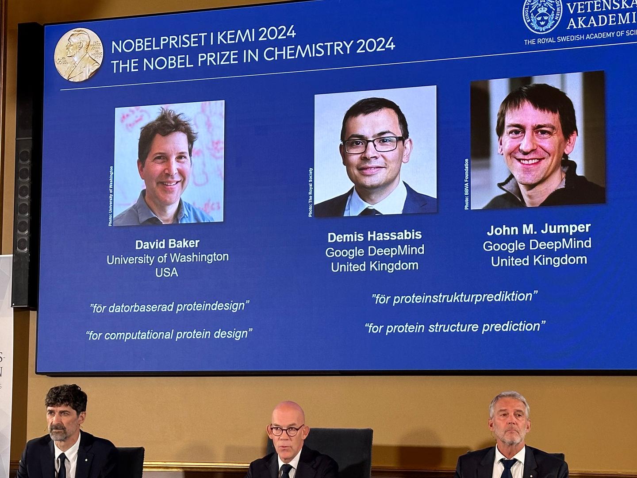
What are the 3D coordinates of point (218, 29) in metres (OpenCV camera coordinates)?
(-0.54, -1.13, 5.06)

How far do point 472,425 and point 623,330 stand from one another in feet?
2.75

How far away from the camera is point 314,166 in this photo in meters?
4.81

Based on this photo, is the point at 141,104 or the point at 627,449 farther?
the point at 141,104

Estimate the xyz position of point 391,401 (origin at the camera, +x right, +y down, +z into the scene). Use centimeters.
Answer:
(36, 80, 464)

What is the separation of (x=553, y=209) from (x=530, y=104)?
1.74 ft

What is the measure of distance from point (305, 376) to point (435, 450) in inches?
29.4

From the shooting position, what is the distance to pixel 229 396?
485cm

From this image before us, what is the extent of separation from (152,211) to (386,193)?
49.9 inches

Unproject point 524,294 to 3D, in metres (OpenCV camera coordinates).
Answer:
(0.98, 0.27, 4.48)

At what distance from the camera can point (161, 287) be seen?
4949mm

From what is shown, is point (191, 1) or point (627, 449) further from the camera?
point (191, 1)

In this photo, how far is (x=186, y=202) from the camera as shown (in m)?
4.97

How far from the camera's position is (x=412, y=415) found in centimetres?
461

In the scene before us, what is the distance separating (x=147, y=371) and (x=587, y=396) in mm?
2197

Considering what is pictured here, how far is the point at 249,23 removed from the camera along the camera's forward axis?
503 cm

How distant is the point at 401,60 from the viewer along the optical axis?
4.78m

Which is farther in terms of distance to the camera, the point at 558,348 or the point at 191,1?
the point at 191,1

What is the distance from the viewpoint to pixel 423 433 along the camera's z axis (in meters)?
4.59

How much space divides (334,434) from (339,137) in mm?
1572

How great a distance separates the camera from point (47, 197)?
515cm
